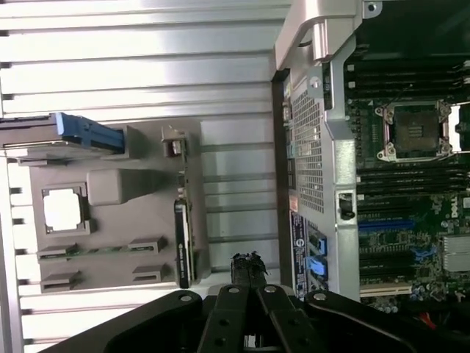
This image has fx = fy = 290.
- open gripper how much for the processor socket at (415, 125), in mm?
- 82 millimetres
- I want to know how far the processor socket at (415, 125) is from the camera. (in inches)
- 14.2 inches
